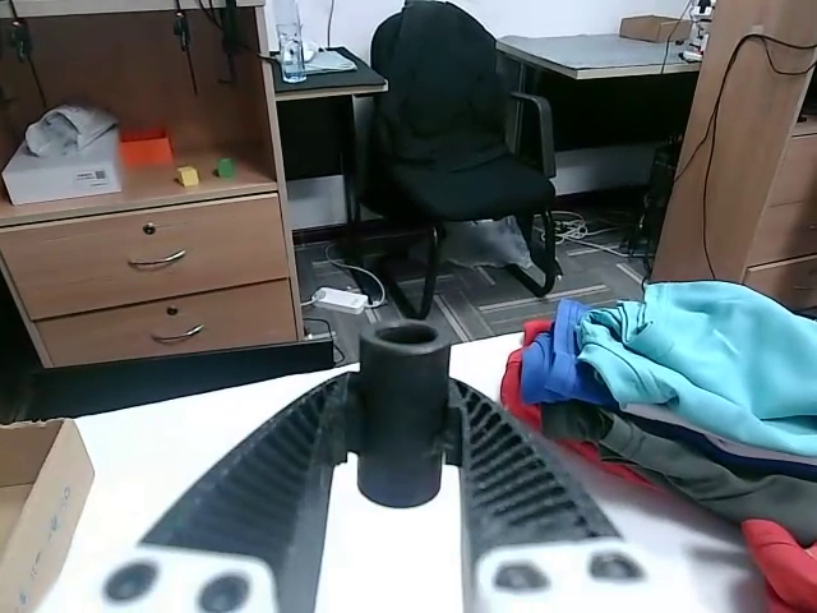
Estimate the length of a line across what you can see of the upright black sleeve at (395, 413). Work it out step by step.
True size ≈ 1.9 cm
Endpoints: (361, 412), (449, 415)
Size in the image = √((449 - 361)² + (415 - 412)²) = 88 px
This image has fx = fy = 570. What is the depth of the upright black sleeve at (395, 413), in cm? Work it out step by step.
Depth = focal length · true size / size in the image = 570 · 1.9 / 88 = 12.3 cm
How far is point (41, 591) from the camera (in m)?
0.31
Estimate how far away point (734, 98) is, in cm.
163.9
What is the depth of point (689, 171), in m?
1.83
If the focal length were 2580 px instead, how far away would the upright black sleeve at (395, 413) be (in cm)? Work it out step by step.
Depth = focal length · true size / size in the image = 2580 · 1.9 / 88 = 55.7 cm
